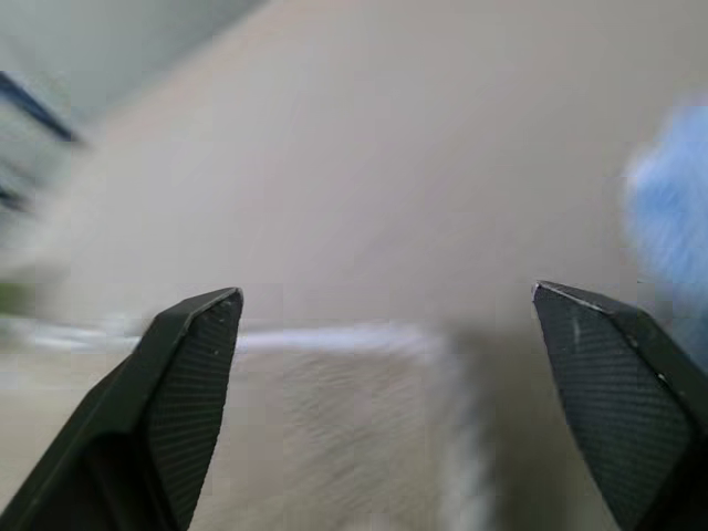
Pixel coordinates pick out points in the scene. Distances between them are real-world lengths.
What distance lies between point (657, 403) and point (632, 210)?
0.086m

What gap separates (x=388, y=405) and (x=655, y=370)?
95 millimetres

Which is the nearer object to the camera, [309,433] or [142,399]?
[142,399]

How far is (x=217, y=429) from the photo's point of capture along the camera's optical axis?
83 mm

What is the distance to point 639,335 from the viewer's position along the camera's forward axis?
0.068 meters

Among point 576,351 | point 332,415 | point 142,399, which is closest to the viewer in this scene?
point 142,399

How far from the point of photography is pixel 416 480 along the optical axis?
12.7 cm

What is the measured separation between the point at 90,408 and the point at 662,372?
0.265 ft

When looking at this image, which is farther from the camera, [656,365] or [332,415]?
[332,415]

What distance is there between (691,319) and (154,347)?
0.121 meters

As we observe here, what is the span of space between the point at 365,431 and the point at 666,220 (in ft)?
0.364

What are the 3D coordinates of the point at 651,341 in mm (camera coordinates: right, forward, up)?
(47, 67, -12)

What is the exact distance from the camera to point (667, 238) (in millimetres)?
118

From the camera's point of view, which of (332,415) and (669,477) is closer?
(669,477)

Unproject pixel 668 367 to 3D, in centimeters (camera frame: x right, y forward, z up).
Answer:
(4.6, 6.3, -1.5)

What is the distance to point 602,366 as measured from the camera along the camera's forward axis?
7.5cm

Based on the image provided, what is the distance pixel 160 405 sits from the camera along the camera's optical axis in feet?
0.202

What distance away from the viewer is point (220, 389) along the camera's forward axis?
86 mm

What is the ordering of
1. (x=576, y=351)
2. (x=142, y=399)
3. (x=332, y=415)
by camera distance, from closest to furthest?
(x=142, y=399) < (x=576, y=351) < (x=332, y=415)

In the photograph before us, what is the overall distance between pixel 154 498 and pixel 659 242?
0.133 meters

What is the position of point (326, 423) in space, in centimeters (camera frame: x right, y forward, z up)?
(-0.9, 15.8, -5.7)

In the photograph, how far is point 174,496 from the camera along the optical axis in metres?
0.064

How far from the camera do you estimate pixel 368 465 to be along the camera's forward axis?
140 millimetres
